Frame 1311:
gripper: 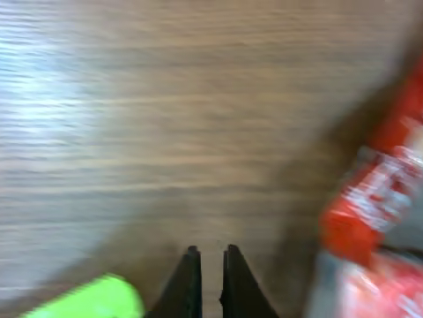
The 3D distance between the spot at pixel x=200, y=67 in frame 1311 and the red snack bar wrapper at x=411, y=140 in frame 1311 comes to 3.6in.
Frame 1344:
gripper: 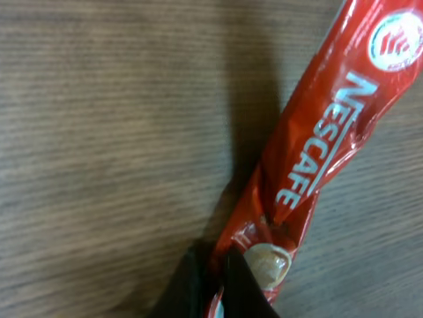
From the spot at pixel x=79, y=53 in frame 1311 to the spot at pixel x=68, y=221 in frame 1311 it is 3.0in.
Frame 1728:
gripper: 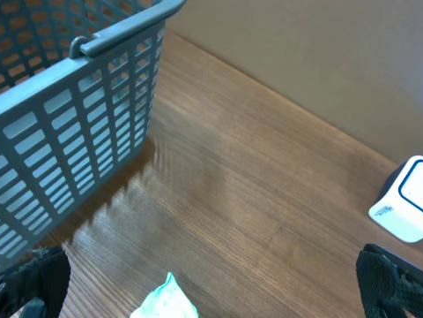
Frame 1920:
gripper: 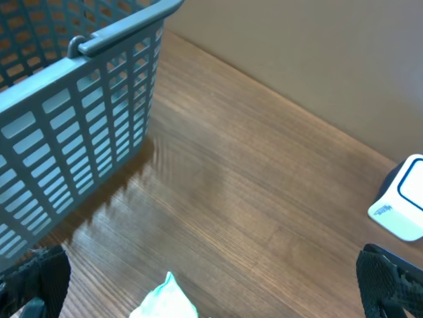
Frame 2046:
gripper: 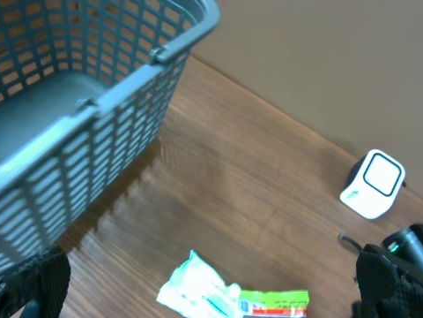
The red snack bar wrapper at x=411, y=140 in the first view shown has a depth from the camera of 4.4in.
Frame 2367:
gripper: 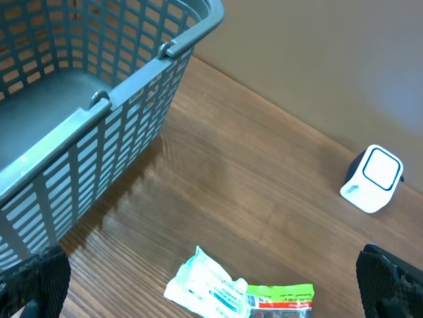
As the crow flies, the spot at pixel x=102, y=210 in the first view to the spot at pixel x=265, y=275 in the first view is 3.3in.
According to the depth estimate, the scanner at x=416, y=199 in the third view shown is 18.2in from the camera.
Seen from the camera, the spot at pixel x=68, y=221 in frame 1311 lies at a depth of 5.2in.
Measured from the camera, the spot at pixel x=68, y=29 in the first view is 4.7in away.
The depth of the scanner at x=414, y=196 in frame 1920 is 18.3in.
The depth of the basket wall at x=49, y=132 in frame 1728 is 10.2in.
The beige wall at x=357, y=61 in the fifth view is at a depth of 22.9in.
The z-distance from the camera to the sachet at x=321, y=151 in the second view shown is 3.1in.
